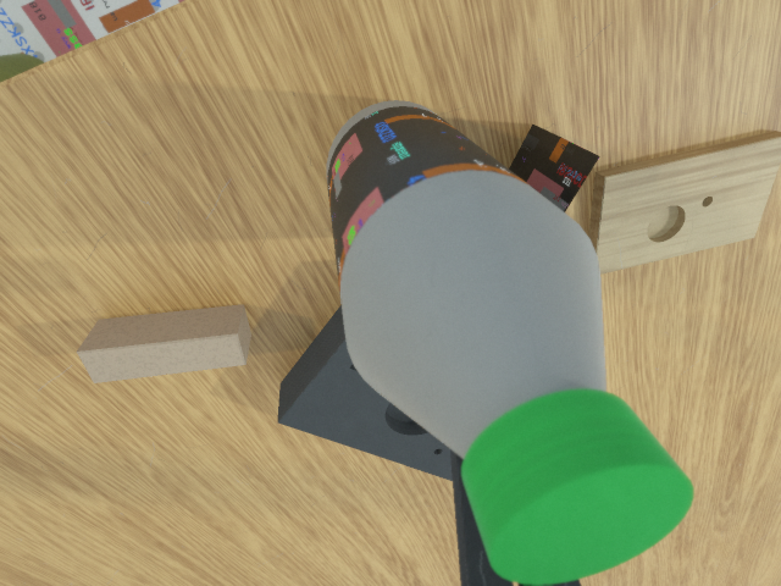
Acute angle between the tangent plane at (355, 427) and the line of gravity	90°
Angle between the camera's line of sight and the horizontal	56°
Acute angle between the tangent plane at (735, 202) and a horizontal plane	0°
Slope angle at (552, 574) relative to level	0°
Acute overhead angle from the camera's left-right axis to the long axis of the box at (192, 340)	1°
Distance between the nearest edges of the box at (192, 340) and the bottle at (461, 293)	0.071m
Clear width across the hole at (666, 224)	0.021m
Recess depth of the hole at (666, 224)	0.005m
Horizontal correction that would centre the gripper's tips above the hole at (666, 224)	0.139m
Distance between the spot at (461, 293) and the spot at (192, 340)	0.162m
